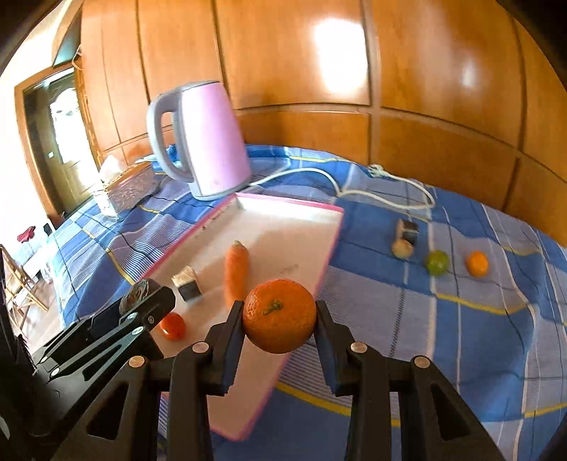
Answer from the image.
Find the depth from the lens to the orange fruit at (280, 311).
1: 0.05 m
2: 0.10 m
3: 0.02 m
2
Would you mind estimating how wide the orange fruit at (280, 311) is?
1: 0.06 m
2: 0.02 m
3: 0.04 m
3
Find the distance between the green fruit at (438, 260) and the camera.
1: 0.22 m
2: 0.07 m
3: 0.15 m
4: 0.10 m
1
